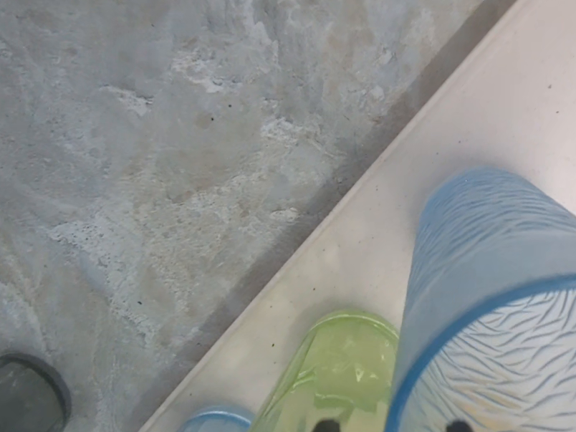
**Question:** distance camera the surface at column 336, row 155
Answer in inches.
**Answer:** about 9.3 inches

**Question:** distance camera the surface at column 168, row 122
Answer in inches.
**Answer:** about 10.0 inches

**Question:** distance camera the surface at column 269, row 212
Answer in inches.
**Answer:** about 10.0 inches

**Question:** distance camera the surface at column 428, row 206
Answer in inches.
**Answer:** about 8.8 inches

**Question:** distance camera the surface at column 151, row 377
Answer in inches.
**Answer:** about 11.8 inches

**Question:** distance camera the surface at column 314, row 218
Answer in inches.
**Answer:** about 9.8 inches

